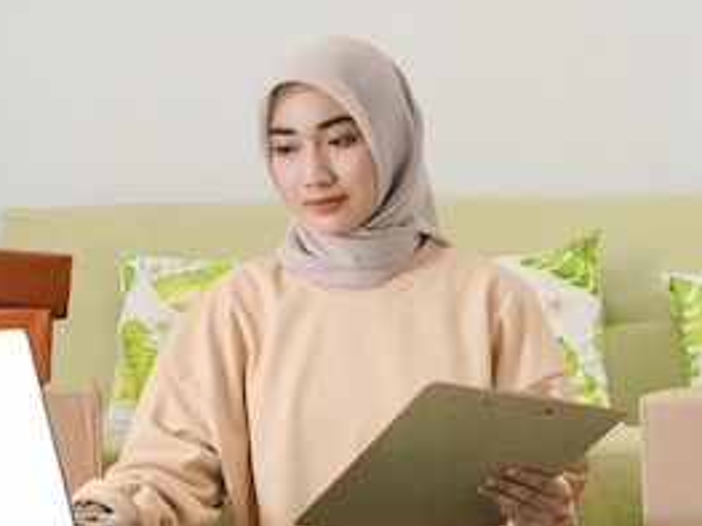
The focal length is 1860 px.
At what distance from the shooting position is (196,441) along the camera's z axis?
75.8 inches

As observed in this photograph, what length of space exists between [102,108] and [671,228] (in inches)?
40.5

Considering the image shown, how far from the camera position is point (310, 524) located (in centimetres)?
167

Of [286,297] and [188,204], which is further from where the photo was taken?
[188,204]

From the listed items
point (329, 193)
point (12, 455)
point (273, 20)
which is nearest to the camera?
point (12, 455)

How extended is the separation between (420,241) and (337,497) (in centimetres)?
47

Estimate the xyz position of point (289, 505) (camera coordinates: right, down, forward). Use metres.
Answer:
(-0.06, 0.25, 1.87)

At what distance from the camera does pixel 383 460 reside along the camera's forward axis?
1575 millimetres

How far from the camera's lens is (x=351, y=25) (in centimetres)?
329

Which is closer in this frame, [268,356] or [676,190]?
[268,356]

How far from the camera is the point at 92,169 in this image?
10.9ft

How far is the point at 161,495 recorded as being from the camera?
1.83 meters

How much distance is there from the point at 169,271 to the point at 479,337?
111cm

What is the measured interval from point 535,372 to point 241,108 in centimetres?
150

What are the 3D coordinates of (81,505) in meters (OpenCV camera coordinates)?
(-0.25, 0.22, 1.68)

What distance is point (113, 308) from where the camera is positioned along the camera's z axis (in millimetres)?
3021

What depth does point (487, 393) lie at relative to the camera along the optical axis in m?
1.50

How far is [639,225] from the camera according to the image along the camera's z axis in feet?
9.97

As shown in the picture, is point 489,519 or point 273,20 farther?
point 273,20

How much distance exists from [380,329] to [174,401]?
0.23m

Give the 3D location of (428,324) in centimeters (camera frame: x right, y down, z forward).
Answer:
(8, 6, 193)

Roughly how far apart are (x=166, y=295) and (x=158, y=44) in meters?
0.62

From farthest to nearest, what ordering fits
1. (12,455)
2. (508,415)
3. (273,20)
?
1. (273,20)
2. (508,415)
3. (12,455)
